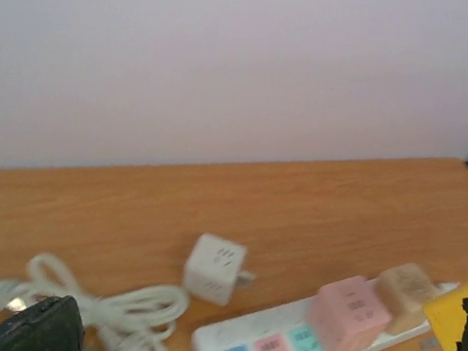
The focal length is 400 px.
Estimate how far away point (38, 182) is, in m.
0.565
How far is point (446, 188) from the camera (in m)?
0.781
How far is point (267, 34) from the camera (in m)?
0.551
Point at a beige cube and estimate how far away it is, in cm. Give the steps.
Position in the image: (404, 287)
Edge pixels: (400, 265), (417, 326)
Size in the image = sqrt((417 - 400)^2 + (326 - 265)^2) = 63 px
Actual size: about 7.2 cm
Depth = focal length * actual size / size in the image = 400 * 7.2 / 63 = 45.7 cm
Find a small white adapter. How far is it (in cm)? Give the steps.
Position in the image: (212, 270)
Edge pixels: (208, 300), (230, 241)
Size in the image = sqrt((230 - 208)^2 + (300 - 241)^2) = 63 px
Actual size: about 7.3 cm
Depth = focal length * actual size / size in the image = 400 * 7.3 / 63 = 46.3 cm
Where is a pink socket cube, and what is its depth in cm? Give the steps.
Position in the image: (347, 316)
Edge pixels: (330, 284), (365, 347)
Size in the image = sqrt((365 - 330)^2 + (347 - 284)^2) = 72 px
Actual size: about 8.0 cm
Depth = focal length * actual size / size in the image = 400 * 8.0 / 72 = 44.4 cm
